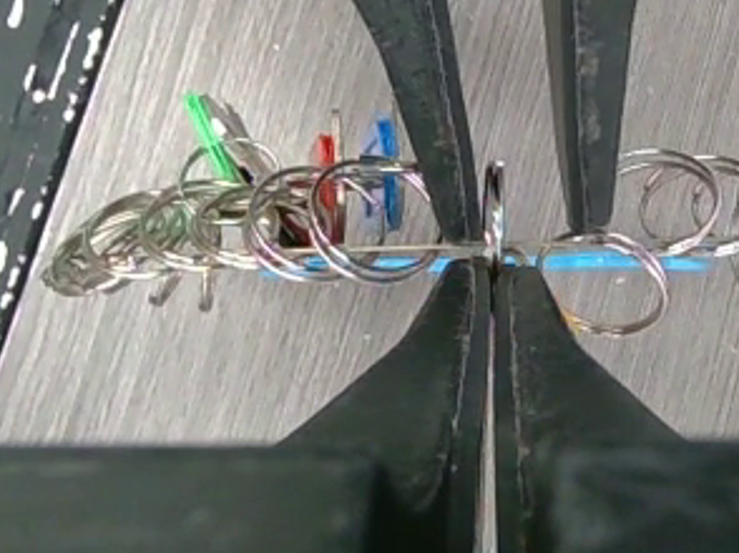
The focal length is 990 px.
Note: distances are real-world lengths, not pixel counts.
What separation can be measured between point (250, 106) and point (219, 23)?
1.31 inches

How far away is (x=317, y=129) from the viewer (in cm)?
38.0

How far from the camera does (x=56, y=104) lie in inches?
14.78

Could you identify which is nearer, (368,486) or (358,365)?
(368,486)

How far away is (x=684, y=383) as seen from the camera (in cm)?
39.3

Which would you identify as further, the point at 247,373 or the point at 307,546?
the point at 247,373

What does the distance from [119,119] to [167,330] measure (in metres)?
0.080

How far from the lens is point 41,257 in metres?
0.378

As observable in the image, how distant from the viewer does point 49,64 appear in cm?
37.4

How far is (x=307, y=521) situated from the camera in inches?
1.42

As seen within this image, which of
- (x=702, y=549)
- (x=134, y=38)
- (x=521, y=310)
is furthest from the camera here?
(x=134, y=38)

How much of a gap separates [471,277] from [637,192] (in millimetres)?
263

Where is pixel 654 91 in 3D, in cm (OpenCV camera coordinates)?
(11.5, -7.4, 38.5)

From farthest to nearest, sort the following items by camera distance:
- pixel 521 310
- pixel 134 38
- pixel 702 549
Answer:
pixel 134 38 → pixel 521 310 → pixel 702 549

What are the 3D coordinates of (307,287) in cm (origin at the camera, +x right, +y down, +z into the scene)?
(-2.3, 0.4, 38.9)

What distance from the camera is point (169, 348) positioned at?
15.09 inches

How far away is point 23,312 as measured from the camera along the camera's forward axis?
0.380 m

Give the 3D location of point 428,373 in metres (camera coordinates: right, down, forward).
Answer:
(0.006, 0.010, 0.101)

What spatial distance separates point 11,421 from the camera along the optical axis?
38.2 cm

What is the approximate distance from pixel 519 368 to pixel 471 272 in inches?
1.50

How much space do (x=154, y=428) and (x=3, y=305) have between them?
0.230 ft

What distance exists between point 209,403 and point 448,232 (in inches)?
9.86

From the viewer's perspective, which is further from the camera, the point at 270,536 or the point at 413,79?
the point at 413,79
